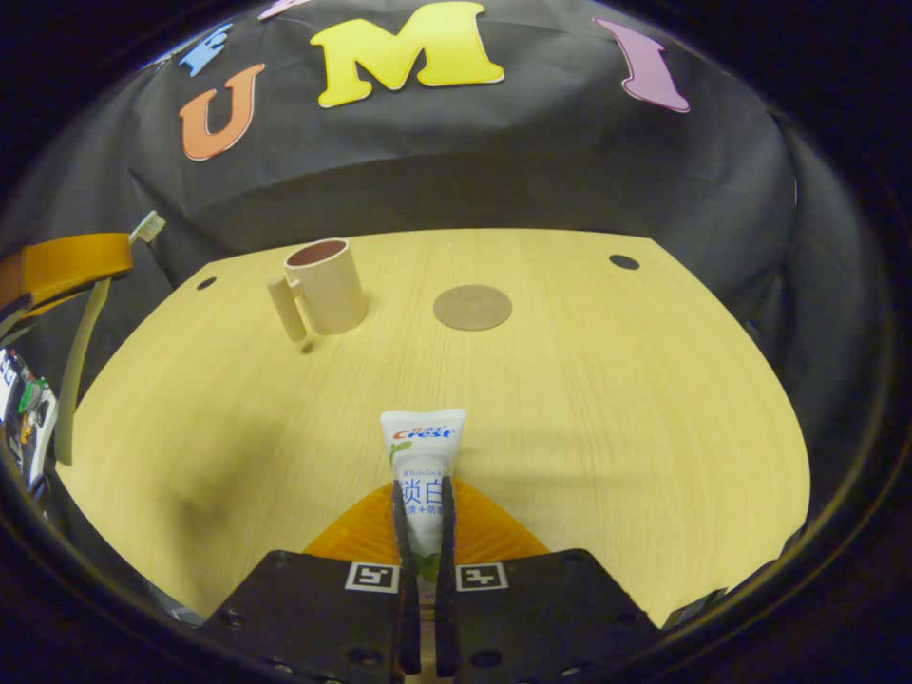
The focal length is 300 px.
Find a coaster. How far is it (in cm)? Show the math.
Pixel: (471, 308)
Opposite edges: (433, 307), (512, 307)
Apparent span = 512 - 433 = 79 px
Real span ≈ 9.4 cm
Depth = focal length * real span / apparent span = 300 * 9.4 / 79 = 35.7 cm
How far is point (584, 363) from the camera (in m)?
0.271
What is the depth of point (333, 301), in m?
0.317
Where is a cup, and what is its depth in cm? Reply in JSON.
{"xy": [327, 286], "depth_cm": 30.1}
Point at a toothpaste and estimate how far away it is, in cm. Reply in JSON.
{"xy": [423, 455], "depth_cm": 14.6}
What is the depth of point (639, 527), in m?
0.143
